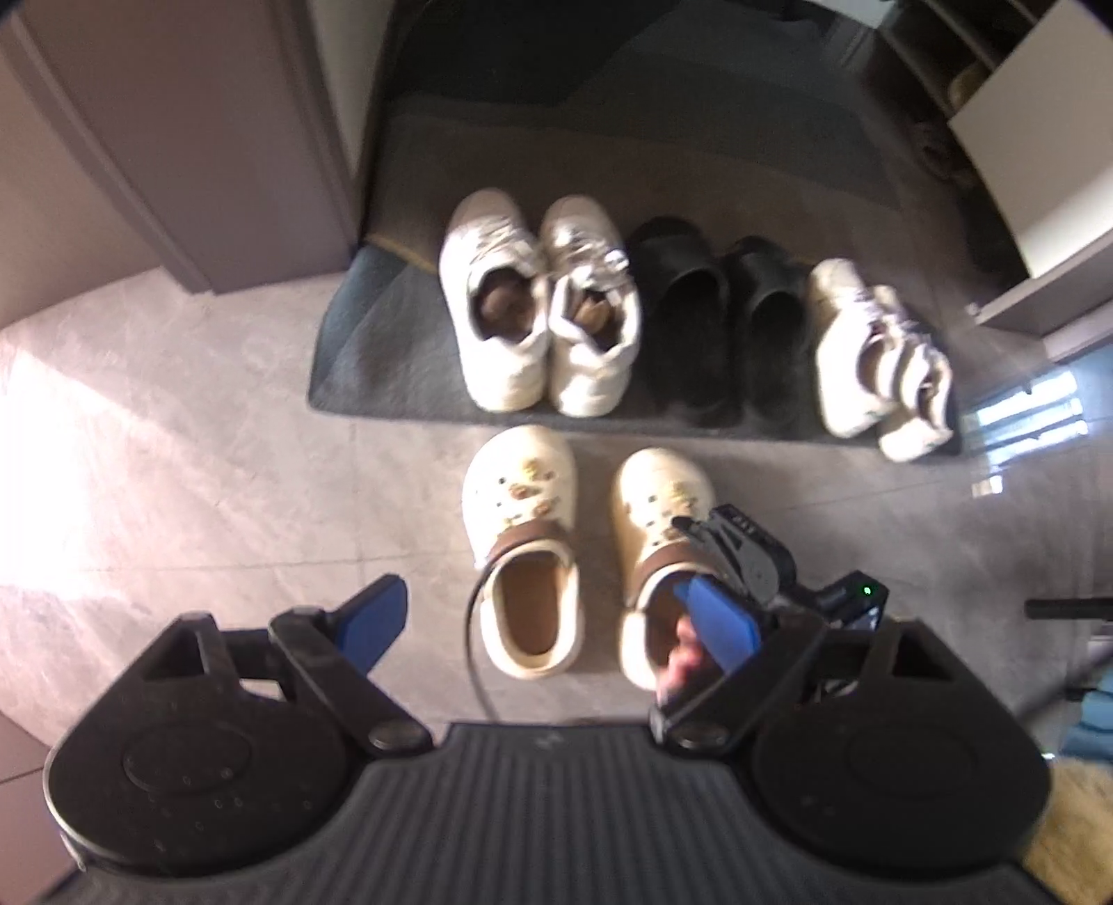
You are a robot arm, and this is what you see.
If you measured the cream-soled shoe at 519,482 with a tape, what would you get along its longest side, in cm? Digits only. 26.0
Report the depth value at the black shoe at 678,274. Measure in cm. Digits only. 57.2
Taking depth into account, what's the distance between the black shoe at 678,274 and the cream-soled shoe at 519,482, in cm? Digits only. 30.6
